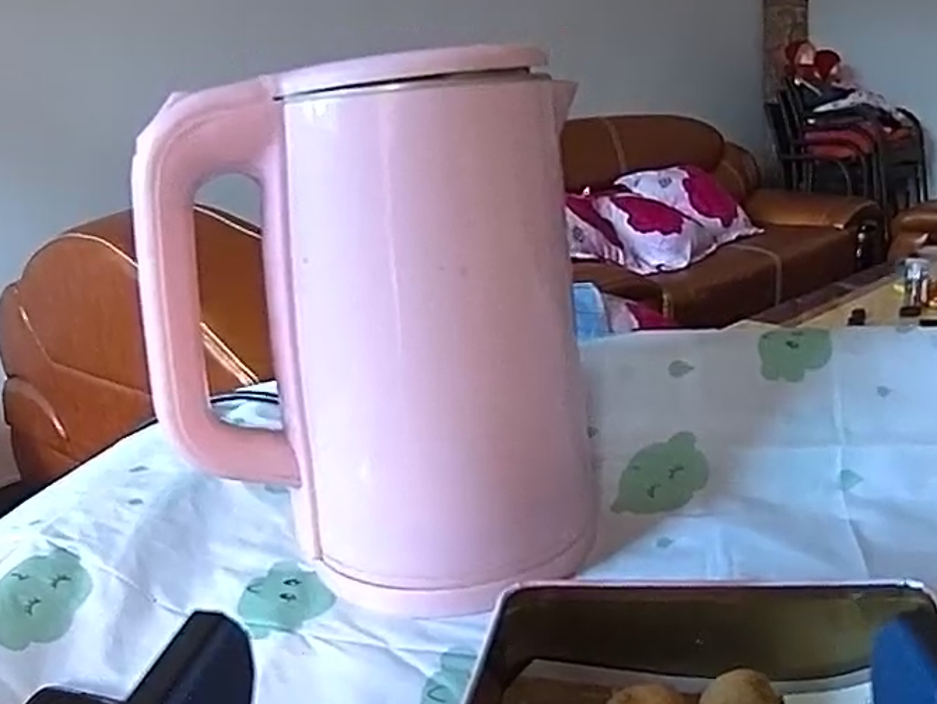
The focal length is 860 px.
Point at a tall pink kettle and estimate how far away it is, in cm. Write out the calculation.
Pixel: (430, 449)
Opposite edges: (147, 349), (572, 324)
Apparent size = √((572 − 147)² + (349 − 324)²) = 426 px
Actual size ≈ 17.7 cm
Depth = focal length × actual size / apparent size = 860 × 17.7 / 426 = 35.7 cm
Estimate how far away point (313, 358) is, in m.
0.33
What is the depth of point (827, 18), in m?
4.25
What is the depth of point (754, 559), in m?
0.37
